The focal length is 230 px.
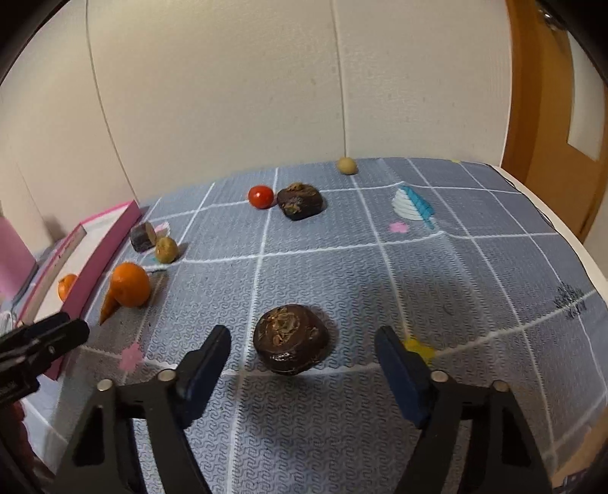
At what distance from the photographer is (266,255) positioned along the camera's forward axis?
20.2 cm

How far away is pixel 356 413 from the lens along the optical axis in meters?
0.11

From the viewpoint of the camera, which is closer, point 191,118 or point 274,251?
point 274,251

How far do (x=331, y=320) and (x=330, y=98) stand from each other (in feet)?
0.99

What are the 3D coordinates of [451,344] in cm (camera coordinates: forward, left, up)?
(12.2, -9.6, -5.2)

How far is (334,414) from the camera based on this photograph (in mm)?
107

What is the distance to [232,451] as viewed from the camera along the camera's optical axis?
95 mm

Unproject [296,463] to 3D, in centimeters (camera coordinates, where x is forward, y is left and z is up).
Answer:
(8.9, 0.3, -10.3)

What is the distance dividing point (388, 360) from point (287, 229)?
6.46 inches

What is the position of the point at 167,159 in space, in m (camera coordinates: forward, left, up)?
(0.312, 0.222, 0.175)

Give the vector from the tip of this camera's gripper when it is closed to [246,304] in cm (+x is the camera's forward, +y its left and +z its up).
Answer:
(3.8, 4.2, 0.7)

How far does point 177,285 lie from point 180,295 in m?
0.01

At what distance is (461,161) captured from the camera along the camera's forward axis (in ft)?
1.06

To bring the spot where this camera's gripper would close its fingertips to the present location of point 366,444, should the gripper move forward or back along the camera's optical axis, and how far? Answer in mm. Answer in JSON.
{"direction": "back", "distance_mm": 37}

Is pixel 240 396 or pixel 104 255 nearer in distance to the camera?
pixel 240 396

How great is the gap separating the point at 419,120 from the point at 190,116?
14.11 inches

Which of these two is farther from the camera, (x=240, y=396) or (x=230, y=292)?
(x=230, y=292)

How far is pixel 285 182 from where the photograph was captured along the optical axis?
0.30m

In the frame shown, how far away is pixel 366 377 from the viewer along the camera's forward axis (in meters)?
0.12

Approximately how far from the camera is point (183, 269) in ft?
0.67

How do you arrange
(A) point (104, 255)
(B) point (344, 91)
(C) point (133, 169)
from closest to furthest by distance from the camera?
(A) point (104, 255) < (B) point (344, 91) < (C) point (133, 169)

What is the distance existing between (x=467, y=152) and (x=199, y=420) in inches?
20.76

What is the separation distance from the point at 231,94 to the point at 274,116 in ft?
0.24

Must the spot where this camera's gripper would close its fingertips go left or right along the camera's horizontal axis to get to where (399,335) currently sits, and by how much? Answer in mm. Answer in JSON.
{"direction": "right", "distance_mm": 61}

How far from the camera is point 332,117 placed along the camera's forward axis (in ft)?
0.96

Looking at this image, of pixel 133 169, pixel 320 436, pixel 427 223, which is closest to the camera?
pixel 320 436

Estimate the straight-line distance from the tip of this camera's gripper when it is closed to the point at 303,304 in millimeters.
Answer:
33
